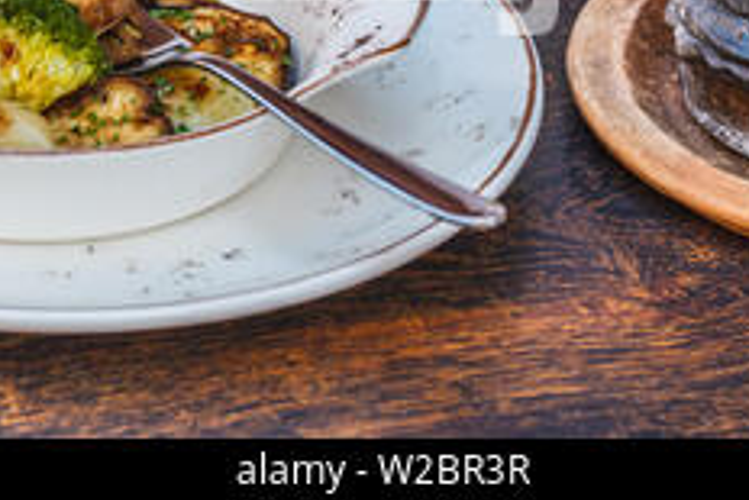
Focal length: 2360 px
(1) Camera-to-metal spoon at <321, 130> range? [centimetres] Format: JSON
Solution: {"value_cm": 74.7}
